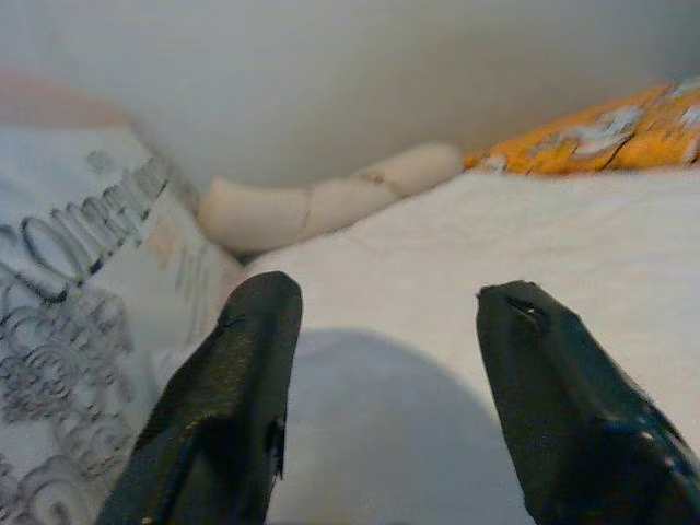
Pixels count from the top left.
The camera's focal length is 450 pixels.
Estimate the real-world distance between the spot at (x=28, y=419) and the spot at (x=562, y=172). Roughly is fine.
Roughly 1099 millimeters
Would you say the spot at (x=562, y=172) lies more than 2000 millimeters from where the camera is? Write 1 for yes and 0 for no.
0
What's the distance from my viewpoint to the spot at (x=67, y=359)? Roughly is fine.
Roughly 256 millimeters
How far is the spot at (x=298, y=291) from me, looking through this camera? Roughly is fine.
Roughly 98 millimeters
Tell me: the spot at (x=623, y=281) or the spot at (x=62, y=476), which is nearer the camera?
The spot at (x=62, y=476)
